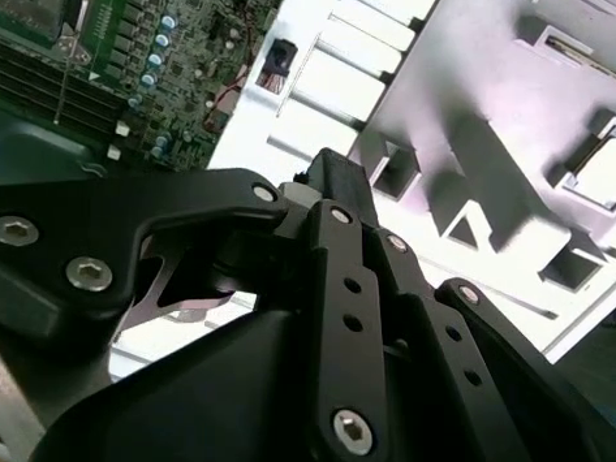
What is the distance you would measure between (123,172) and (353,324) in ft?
1.043

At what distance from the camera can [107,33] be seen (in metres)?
0.324

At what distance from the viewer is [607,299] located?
1.530ft

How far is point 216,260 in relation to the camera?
0.366 feet

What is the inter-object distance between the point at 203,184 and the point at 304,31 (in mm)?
94

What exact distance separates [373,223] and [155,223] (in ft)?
0.209

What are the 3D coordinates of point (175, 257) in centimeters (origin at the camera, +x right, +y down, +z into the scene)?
(-2.6, 0.5, 10.3)

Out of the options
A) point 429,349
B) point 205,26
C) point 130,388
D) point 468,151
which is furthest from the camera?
point 468,151

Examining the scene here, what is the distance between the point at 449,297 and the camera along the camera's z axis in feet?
0.403

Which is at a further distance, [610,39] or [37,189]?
[610,39]

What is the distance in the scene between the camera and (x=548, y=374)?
107 mm

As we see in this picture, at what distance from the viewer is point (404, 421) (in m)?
0.083

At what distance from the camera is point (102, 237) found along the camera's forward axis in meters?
0.083

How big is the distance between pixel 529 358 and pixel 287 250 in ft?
0.185

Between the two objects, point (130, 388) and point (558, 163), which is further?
point (558, 163)

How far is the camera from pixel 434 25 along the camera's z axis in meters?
0.334

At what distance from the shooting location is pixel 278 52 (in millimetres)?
184

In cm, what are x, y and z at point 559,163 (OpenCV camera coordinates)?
(18.8, -5.1, 38.6)

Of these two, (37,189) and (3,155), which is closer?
(37,189)

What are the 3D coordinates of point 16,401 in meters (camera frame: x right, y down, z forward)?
(-0.040, 0.023, 0.069)

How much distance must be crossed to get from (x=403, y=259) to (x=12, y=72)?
328mm

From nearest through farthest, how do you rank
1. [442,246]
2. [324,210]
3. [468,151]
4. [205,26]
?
[324,210] → [205,26] → [468,151] → [442,246]

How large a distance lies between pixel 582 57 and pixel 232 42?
222 mm
